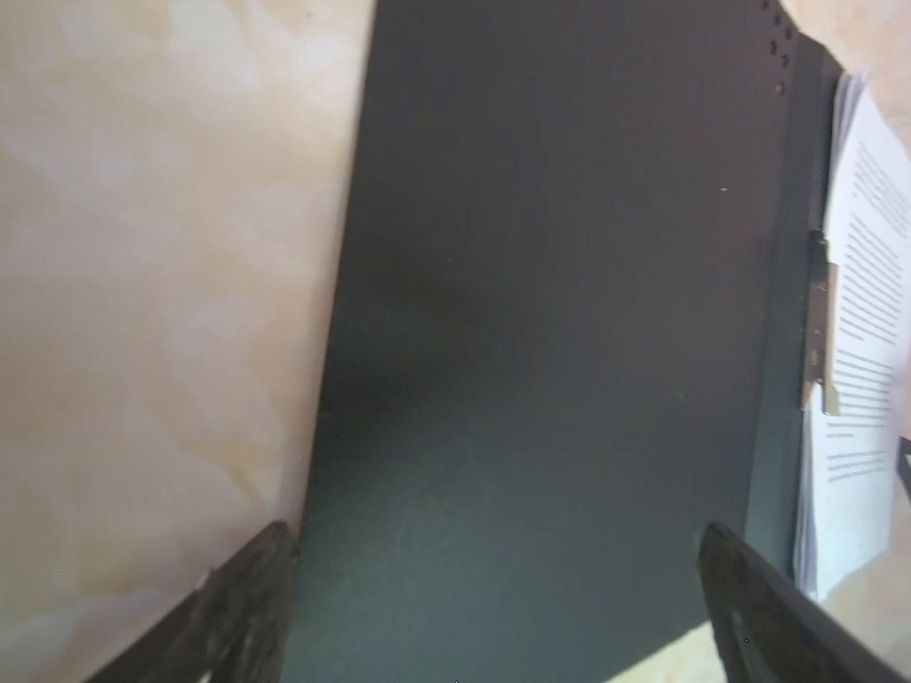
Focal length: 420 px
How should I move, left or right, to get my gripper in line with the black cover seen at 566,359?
right
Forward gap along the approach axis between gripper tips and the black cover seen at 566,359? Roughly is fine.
approximately 6 cm
